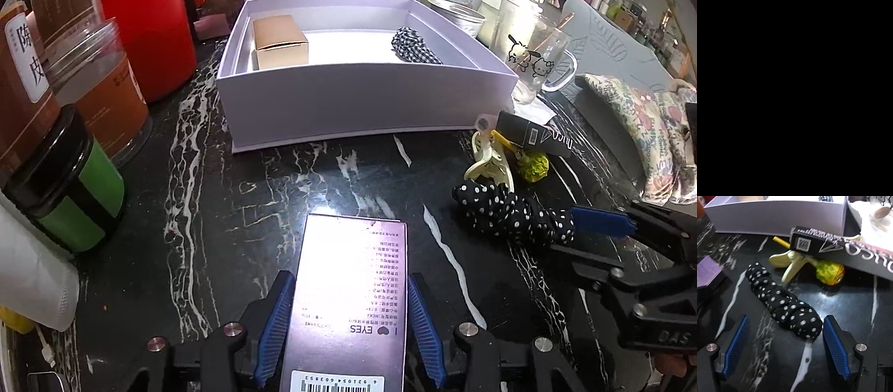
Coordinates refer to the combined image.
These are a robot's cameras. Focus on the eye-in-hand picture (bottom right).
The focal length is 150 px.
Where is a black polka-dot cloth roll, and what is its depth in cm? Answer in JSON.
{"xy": [785, 301], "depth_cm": 13.5}
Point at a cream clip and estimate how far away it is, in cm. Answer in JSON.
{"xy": [789, 262], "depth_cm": 16.5}
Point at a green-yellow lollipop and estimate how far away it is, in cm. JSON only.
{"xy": [829, 272], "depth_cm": 13.3}
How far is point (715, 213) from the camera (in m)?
0.209
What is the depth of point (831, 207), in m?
0.142
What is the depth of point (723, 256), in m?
0.210
